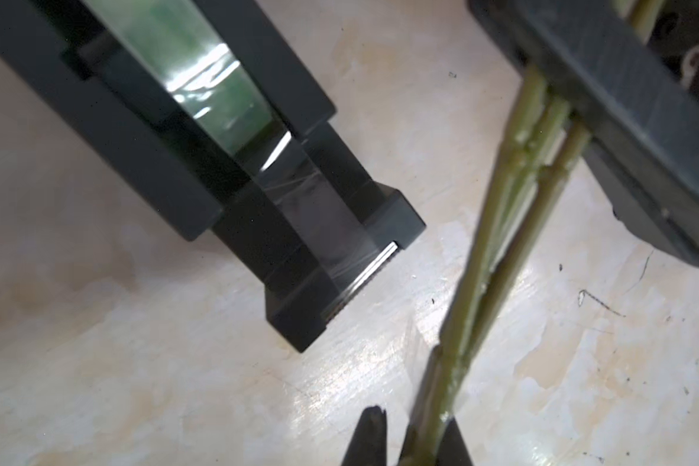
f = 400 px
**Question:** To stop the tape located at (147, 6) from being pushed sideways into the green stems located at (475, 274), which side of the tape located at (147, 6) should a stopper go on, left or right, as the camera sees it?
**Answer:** Right

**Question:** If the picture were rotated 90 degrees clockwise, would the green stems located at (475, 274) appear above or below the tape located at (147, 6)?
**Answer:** Below

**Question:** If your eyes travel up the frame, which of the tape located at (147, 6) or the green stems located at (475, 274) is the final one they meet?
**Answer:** The tape

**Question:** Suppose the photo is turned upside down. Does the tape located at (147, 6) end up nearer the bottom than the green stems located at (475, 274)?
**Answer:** Yes

